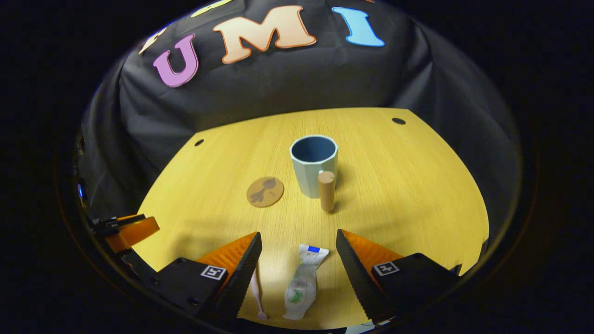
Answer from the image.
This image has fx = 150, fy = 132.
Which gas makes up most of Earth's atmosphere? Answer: Nitrogen
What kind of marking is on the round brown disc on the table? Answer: It has a darker brown design printed on it.
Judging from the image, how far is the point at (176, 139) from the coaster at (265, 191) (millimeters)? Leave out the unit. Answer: 703
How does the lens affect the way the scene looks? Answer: The wide fisheye lens makes the scene look curved, with black around the edges.
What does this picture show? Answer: A gripper with orange and black fingers reaches over a wooden-looking desk holding a mug, a round coaster and a white tube-like item, with colourful letters on a dark cloth behind.
